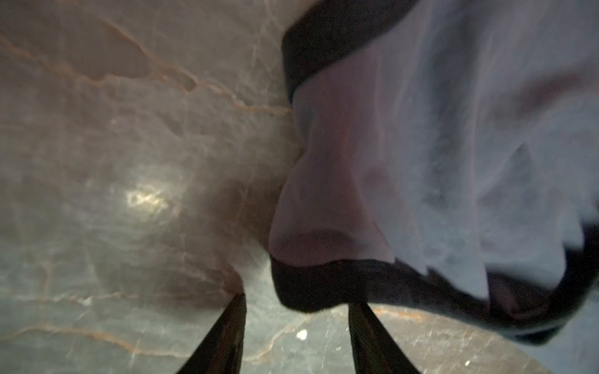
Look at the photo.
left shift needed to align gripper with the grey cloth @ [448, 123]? No.
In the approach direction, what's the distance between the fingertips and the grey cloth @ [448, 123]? 27 millimeters.
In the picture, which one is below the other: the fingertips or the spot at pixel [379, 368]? The spot at pixel [379, 368].
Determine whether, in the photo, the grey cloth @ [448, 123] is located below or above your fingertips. Above.
